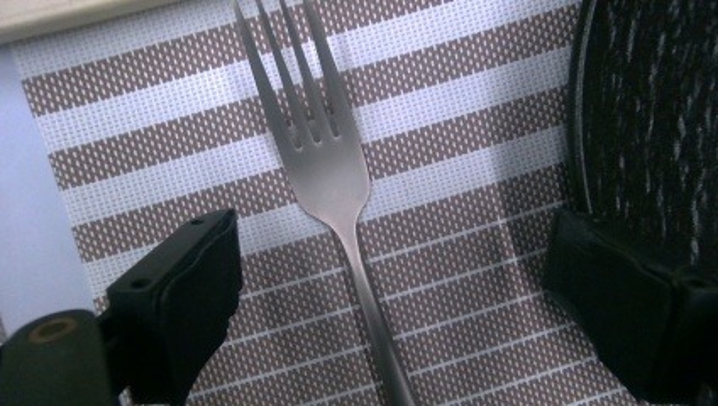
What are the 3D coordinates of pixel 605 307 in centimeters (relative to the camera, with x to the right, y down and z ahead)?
(5.0, 2.1, 7.4)

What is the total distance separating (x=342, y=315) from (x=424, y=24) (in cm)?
9.3

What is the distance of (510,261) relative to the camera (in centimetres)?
11.6

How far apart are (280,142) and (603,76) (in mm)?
88

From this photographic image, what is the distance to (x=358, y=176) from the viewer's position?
11.0 centimetres

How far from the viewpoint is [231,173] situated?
4.35 inches

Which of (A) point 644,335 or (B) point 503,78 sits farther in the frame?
(B) point 503,78

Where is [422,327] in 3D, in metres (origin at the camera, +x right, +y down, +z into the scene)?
(0.021, 0.039, 0.116)

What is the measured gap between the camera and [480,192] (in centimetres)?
11.4

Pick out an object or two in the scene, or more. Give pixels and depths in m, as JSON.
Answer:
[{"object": "silver fork", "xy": [327, 161], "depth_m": 0.110}, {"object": "striped placemat", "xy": [474, 76], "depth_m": 0.112}]

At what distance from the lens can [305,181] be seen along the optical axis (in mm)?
111

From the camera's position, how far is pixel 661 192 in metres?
0.101

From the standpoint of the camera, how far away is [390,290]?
0.377 ft

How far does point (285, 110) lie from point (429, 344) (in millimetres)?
86

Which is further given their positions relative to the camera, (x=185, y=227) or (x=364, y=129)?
(x=364, y=129)

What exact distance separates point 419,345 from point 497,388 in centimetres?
3.0

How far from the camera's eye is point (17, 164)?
108mm
